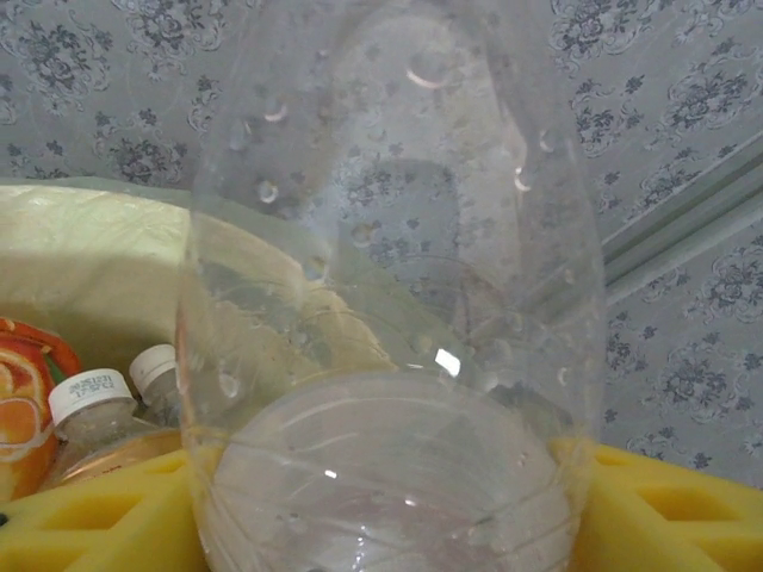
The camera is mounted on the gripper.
Left of the end effector or right of it, where's the orange bottle at (36, 358)?
Pretty sure it's left.
How far are the pincers' tips from the orange-yellow bottle at (93, 404), in m? Round it.
Something like 0.17 meters.
I need the approach-axis distance from the fingertips to the orange bottle at (36, 358). Answer in m. Round it.
0.10 meters along the approach axis.
